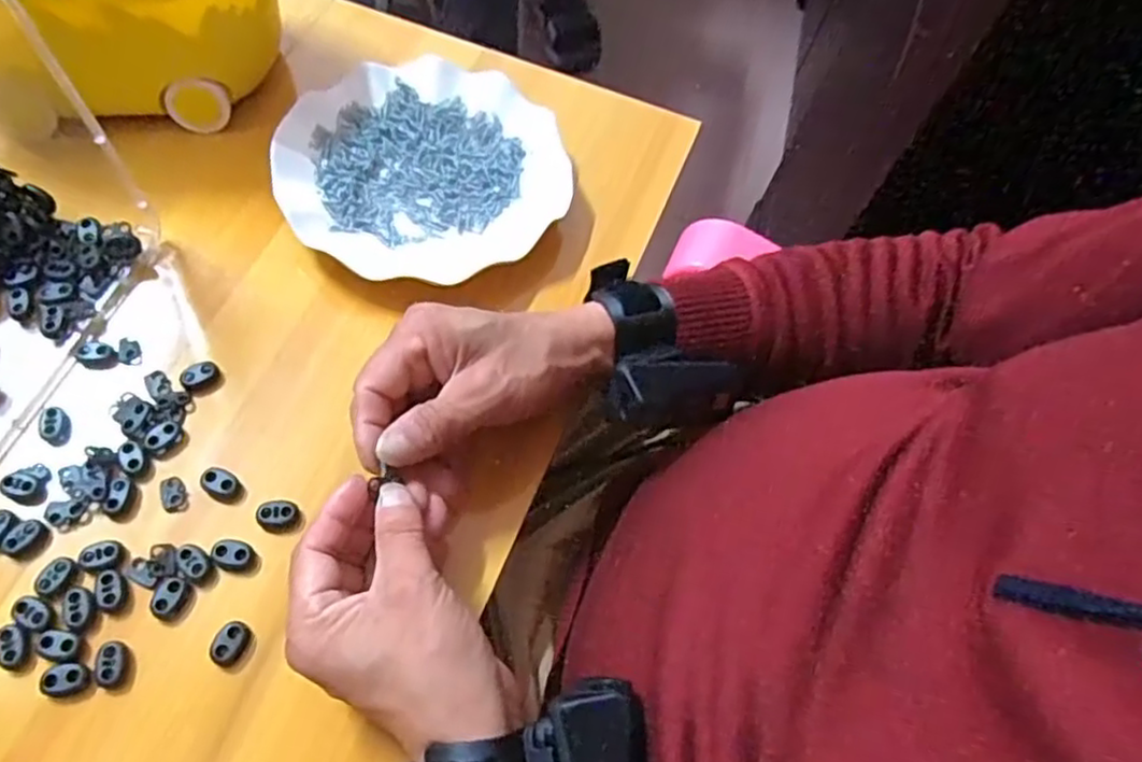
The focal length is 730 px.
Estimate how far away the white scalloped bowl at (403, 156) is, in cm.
47.4
